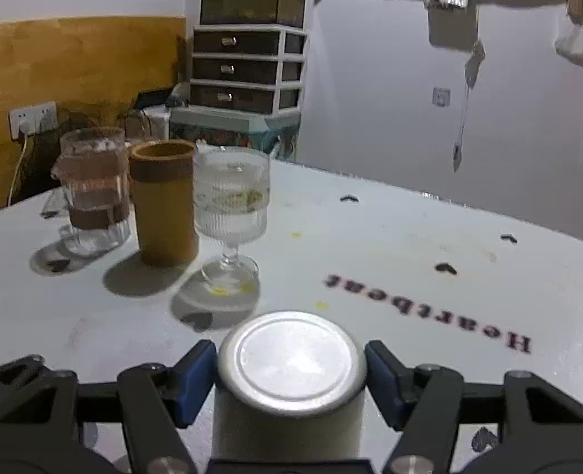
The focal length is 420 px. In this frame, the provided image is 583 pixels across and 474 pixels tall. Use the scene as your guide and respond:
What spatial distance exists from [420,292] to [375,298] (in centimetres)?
5.4

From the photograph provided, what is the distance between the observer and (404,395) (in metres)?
0.092

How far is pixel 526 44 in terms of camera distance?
97.2cm

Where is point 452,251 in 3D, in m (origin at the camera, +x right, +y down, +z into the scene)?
(0.207, 0.018, 0.507)

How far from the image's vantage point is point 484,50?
1.044 meters

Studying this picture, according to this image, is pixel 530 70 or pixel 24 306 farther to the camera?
pixel 530 70

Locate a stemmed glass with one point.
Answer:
(231, 215)

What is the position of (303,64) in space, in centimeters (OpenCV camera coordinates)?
(4.1, -58.8, 133.2)

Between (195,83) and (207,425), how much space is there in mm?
1268

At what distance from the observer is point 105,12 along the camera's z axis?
117.6 centimetres

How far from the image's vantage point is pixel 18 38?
3.027 feet

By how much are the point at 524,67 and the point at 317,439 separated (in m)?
1.243

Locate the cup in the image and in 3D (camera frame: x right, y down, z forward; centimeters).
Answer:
(289,394), at (-0.1, 4.6, 11.5)

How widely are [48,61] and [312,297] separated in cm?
117.6

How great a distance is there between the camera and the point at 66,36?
1.071 metres

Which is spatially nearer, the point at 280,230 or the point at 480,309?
the point at 480,309

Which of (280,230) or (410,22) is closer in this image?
(280,230)

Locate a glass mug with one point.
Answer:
(93,189)

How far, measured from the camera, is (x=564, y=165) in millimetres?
1034

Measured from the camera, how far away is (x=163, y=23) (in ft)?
4.632
